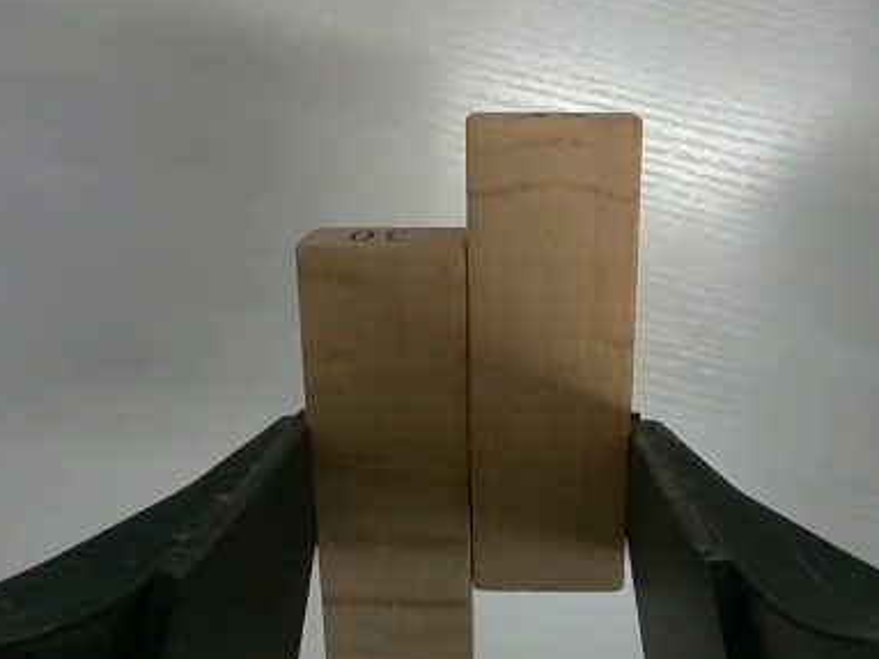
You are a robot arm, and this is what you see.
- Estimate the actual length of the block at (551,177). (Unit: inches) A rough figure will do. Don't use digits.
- three inches
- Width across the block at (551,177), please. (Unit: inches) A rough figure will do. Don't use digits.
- one inch
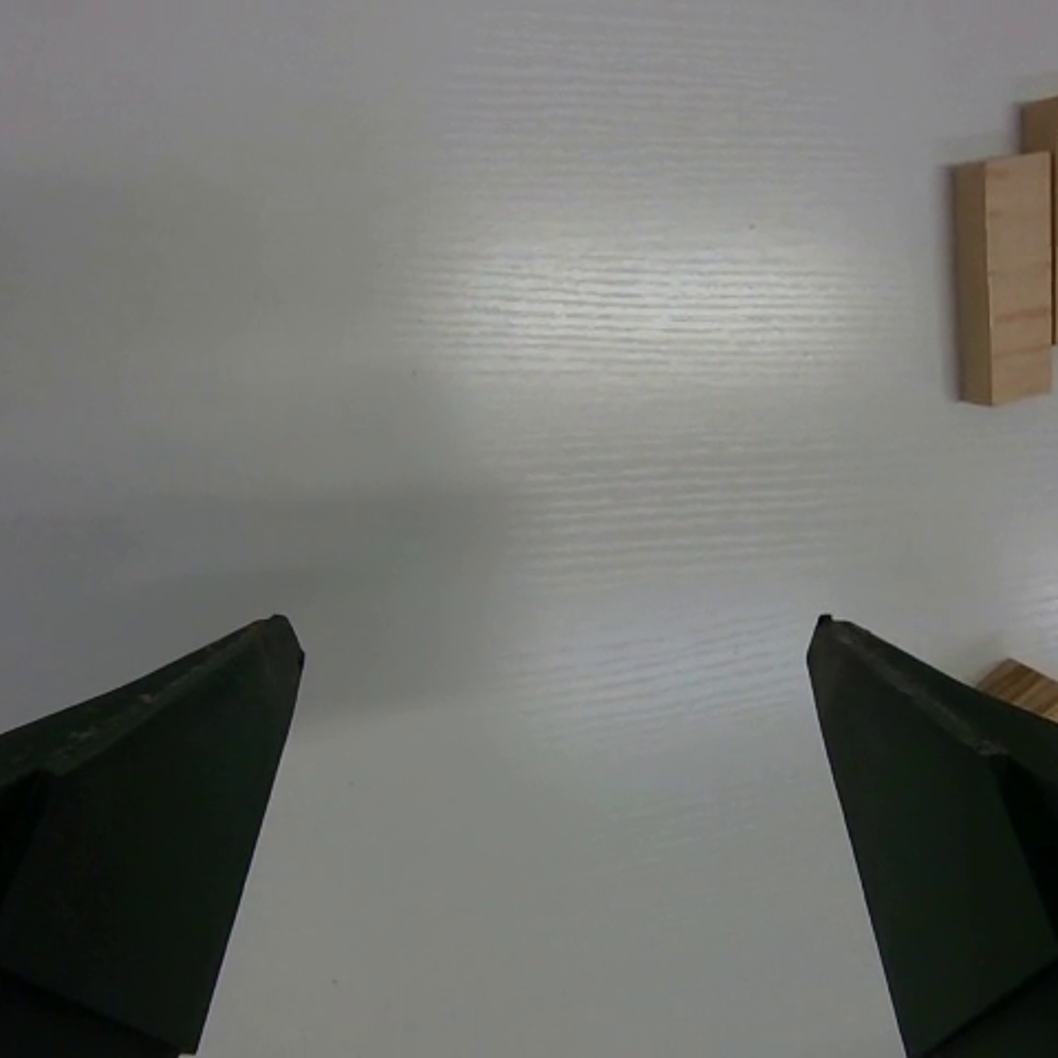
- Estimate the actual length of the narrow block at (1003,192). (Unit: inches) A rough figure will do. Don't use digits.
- three inches
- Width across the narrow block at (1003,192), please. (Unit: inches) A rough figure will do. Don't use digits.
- one inch
